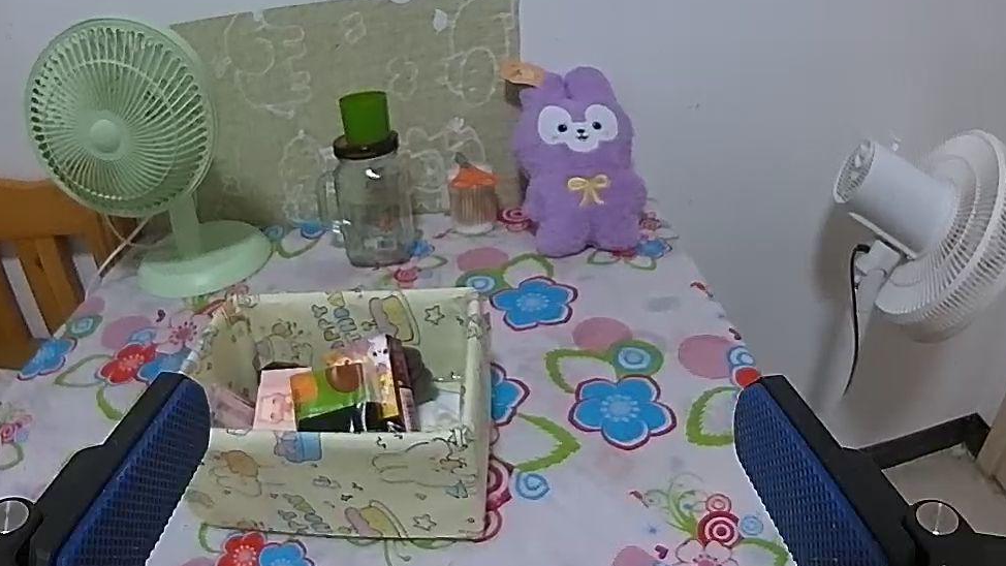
If the photo were cut along a vertical line running between the purple plush rabbit and the white fan at 953,215, which piece would hold the purple plush rabbit, the right or left one? Return JSON. -> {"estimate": "left"}
To approach the green desk fan at 122,127 from the side away from the purple plush rabbit, do I come in from the left or right, in the camera view? Return JSON. -> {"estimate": "left"}
If the green desk fan at 122,127 is dragged toward the white fan at 953,215, which side of the green desk fan at 122,127 leads, left or right? Return JSON. -> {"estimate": "right"}
